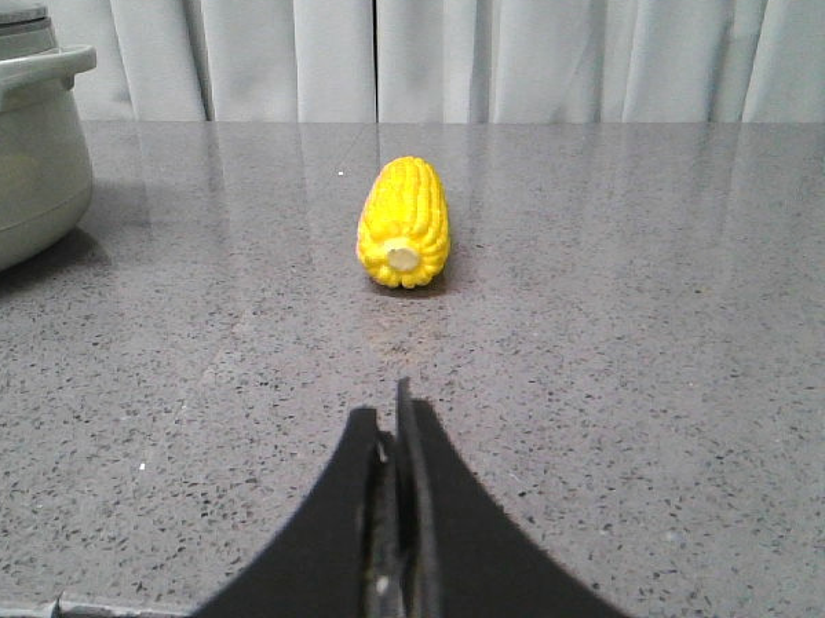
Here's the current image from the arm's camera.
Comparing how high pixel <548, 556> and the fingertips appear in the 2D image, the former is lower.
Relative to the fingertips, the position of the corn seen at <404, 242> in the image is higher.
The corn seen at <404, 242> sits 9 inches from the gripper's fingertips.
